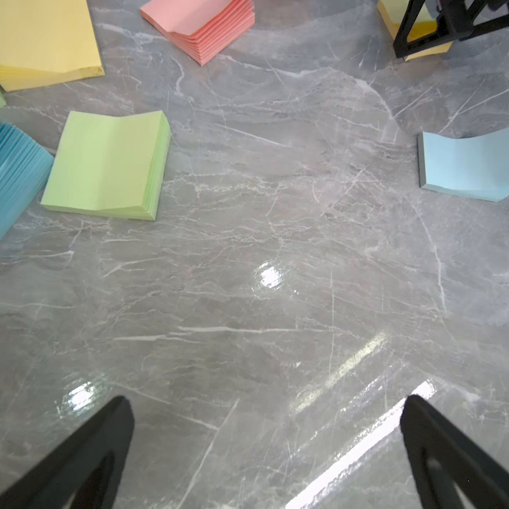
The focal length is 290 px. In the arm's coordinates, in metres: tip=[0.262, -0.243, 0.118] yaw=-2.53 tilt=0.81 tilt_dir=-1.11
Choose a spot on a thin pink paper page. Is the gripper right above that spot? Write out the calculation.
Thin pink paper page: pixel (180, 16)
Where the gripper would land: (245, 382)
Error right in the image ≈ -0.068 m
Error up in the image ≈ 0.298 m
Image right, in the arm's axes = (cos(yaw), sin(yaw)) = (cos(-2.53), sin(-2.53)) = (-0.819, -0.574)
Image up, in the arm's axes = (-sin(yaw), cos(yaw)) = (0.574, -0.819)
Move = error right × image right + error up × image up = -0.068 × (-0.819, -0.574) + 0.298 × (0.574, -0.819) = (0.227, -0.205) m
Target = tip + move = (0.262, -0.243) + (0.227, -0.205) = (0.489, -0.448) m
Distance to move = √(0.227² + (-0.205)²) = 0.306 m
Lined up (within 0.02 m)? 0.306 ≥ 0.02, so no
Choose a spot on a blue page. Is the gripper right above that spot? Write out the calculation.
Blue page: pixel (468, 166)
Where the gripper would land: (245, 382)
Error right in the image ≈ 0.198 m
Error up in the image ≈ 0.166 m
Image right, in the arm's axes = (cos(yaw), sin(yaw)) = (cos(-2.53), sin(-2.53)) = (-0.819, -0.574)
Image up, in the arm's axes = (-sin(yaw), cos(yaw)) = (0.574, -0.819)
Move = error right × image right + error up × image up = 0.198 × (-0.819, -0.574) + 0.166 × (0.574, -0.819) = (-0.067, -0.250) m
Target = tip + move = (0.262, -0.243) + (-0.067, -0.250) = (0.195, -0.493) m
Distance to move = √((-0.067)² + (-0.250)²) = 0.259 m
Lined up (within 0.02 m)? 0.259 ≥ 0.02, so no
